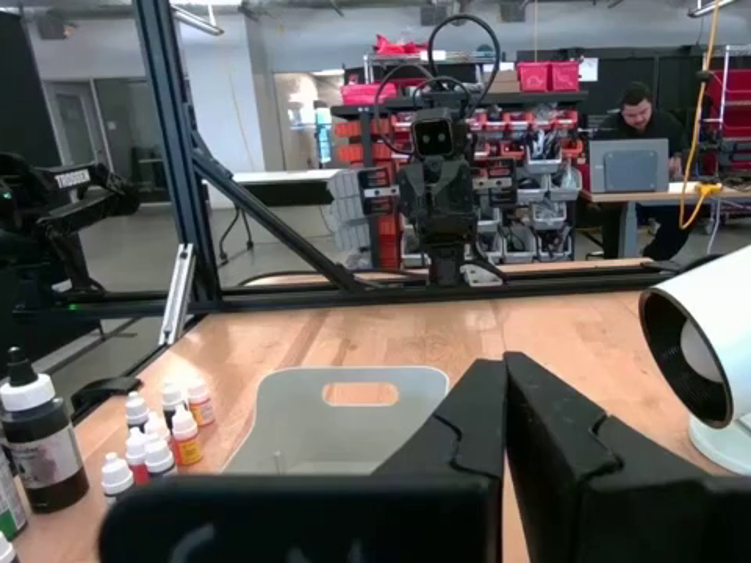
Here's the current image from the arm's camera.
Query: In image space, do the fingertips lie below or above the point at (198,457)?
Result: above
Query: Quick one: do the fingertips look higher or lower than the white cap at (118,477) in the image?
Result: higher
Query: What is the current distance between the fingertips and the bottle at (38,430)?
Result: approx. 38 cm
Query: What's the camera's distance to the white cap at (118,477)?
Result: approx. 34 cm
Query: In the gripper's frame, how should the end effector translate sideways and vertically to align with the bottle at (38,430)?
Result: 29 cm to the left and 16 cm down
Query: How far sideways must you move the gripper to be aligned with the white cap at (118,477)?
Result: 24 cm to the left
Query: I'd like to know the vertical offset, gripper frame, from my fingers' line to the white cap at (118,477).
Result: 19 cm down
